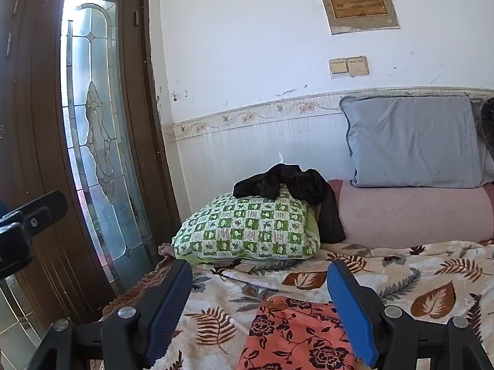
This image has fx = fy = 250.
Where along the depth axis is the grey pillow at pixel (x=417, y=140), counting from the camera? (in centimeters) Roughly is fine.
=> 79 centimeters.
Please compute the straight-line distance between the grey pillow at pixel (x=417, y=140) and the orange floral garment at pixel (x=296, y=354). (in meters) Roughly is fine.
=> roughly 0.84 meters
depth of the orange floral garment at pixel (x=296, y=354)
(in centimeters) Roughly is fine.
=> Close to 40 centimeters.
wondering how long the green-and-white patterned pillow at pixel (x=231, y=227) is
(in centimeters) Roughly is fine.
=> Around 49 centimeters, longest side.
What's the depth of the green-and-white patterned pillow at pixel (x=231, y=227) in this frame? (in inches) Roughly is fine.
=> 32 inches, roughly.
